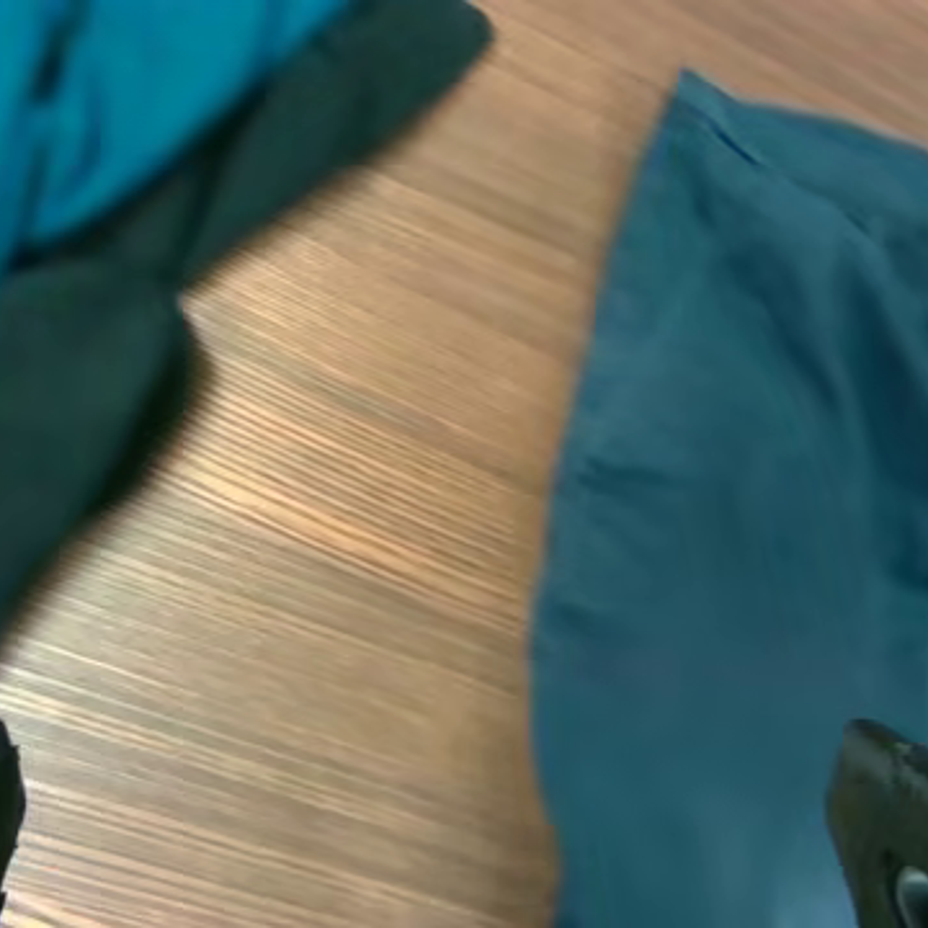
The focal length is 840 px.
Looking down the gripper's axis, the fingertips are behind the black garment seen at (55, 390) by 14.1 cm.
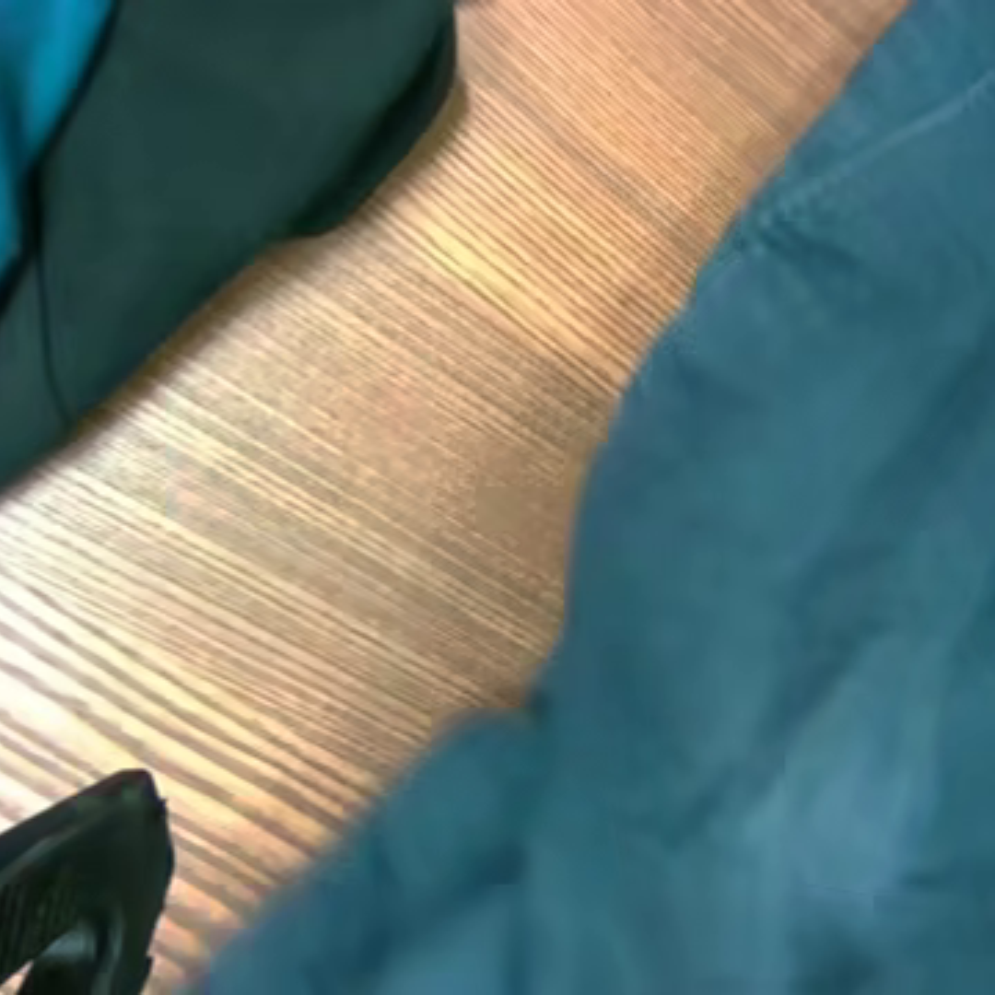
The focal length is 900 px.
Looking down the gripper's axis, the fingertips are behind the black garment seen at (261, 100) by 13.9 cm.
